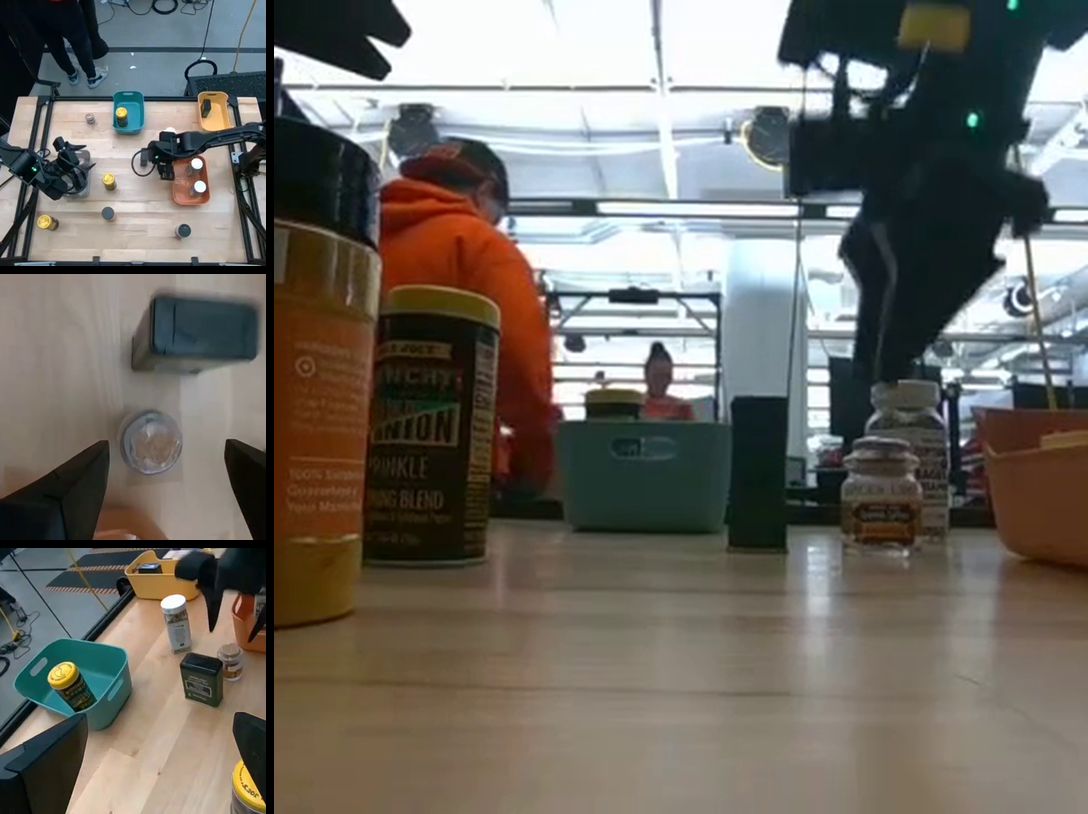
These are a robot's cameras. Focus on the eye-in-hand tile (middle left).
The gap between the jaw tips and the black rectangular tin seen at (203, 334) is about 2.3 in.
